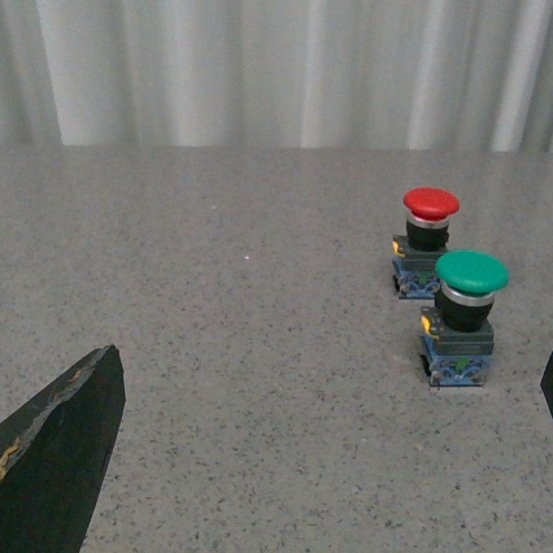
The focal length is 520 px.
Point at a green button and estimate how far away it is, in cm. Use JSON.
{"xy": [474, 273], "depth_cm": 27.6}
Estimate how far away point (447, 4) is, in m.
0.603
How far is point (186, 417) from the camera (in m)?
0.283
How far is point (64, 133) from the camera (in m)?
0.664
